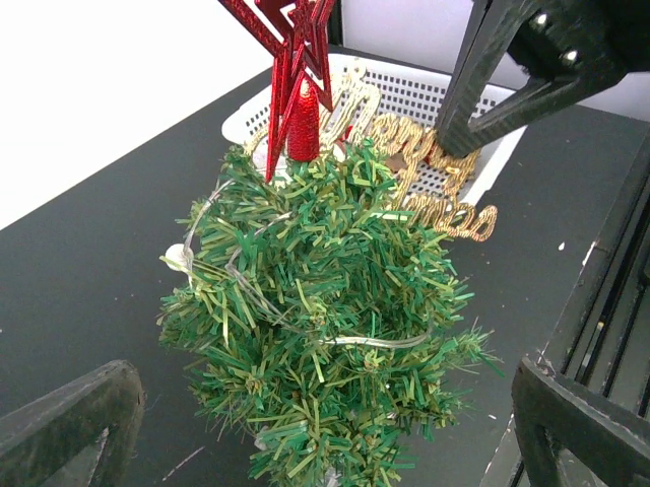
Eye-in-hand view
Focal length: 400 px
From the camera's viewpoint, the closer of the point at (x=319, y=206) and the point at (x=178, y=186) is the point at (x=319, y=206).
The point at (x=553, y=278) sits 18 in from the camera.
As far as I can tell, the point at (x=278, y=106) is 5 in from the camera.
Along the camera's viewing axis, the point at (x=251, y=176) is 8 in out.
A string stretched from the point at (x=178, y=186) to the point at (x=488, y=37) would measure 21 in.
In the real scene, the point at (x=251, y=176) and the point at (x=296, y=418) are separated by 4 in, point to point.
From where the picture was taken, the point at (x=488, y=37) is about 7 in away.
A string stretched from the point at (x=553, y=278) to the point at (x=278, y=106) would measure 18 in.
